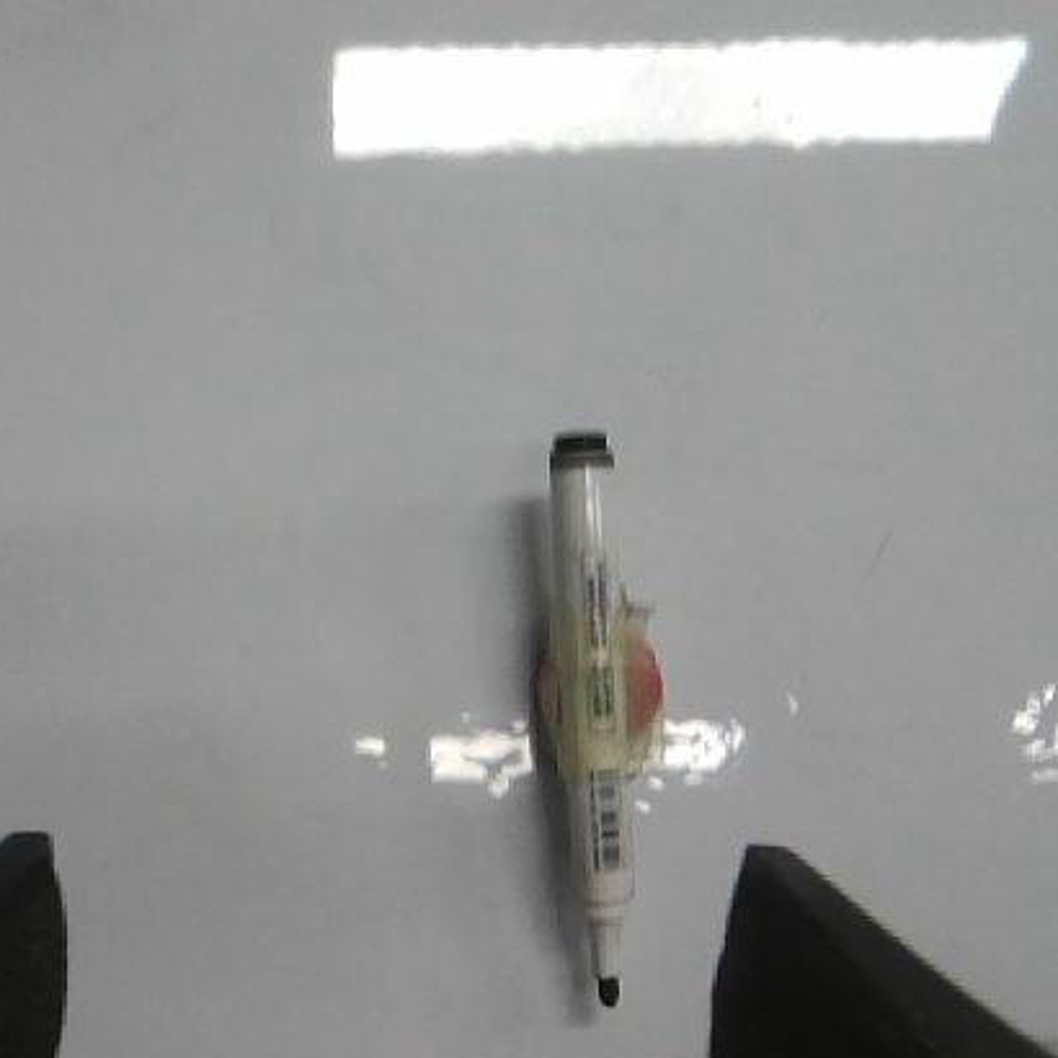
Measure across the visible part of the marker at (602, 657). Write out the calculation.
True size ≈ 13.4 cm
Endpoints: (602, 434), (602, 1002)
Size in pixels = 1002 - 434 = 568 px
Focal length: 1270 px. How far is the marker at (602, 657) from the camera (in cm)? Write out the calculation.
Depth = focal length * true size / size in pixels = 1270 * 13.4 / 568 = 30.0 cm
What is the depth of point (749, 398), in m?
0.328
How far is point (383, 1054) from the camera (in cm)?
30.9
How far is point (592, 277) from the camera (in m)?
0.326
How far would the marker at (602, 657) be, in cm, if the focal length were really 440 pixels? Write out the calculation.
Depth = focal length * true size / size in pixels = 440 * 13.4 / 568 = 10.4 cm
